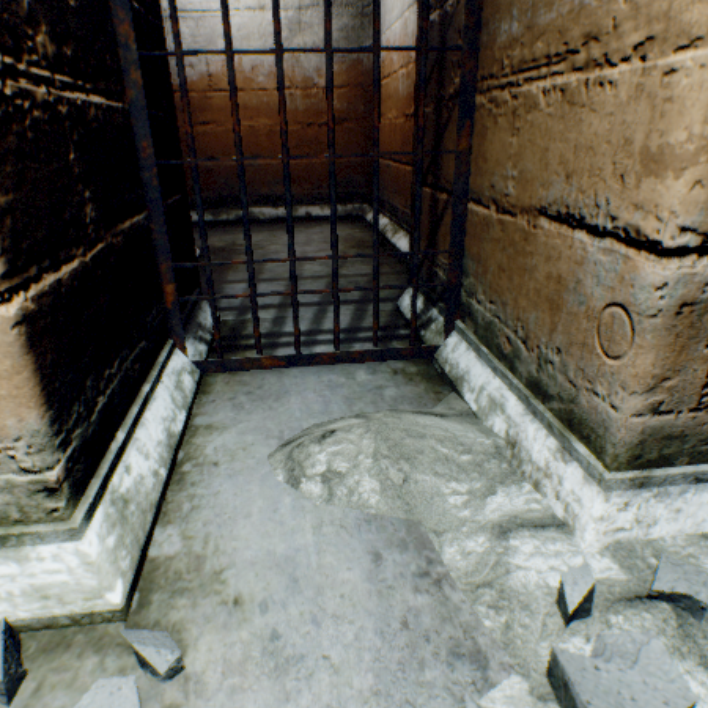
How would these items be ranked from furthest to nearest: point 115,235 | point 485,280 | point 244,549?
point 485,280, point 115,235, point 244,549

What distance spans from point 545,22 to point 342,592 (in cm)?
136

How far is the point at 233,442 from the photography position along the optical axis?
1.49 meters

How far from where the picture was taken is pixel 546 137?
4.08ft

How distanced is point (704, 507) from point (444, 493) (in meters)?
0.54

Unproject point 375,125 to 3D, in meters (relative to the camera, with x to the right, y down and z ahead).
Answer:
(0.07, -0.74, 1.67)

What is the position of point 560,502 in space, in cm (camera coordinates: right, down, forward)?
(46, 33, 114)

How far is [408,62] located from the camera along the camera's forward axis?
362 centimetres

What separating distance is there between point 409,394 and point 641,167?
1013mm

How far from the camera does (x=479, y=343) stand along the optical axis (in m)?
1.73

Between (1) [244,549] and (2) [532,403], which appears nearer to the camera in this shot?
(1) [244,549]

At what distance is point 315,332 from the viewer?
2336 mm

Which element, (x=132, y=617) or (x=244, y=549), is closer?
(x=132, y=617)

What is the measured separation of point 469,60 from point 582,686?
1.65 meters

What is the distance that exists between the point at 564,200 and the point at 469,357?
0.69 metres

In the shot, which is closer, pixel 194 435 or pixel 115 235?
pixel 115 235

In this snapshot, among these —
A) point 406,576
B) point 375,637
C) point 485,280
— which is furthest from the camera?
point 485,280

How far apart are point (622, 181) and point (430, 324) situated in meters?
1.20

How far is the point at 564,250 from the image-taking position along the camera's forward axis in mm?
1196

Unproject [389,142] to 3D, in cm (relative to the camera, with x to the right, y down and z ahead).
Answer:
(30, -181, 439)

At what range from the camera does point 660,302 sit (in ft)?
3.04

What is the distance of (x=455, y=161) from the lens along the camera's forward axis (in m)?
1.72

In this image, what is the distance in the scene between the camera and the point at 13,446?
86cm
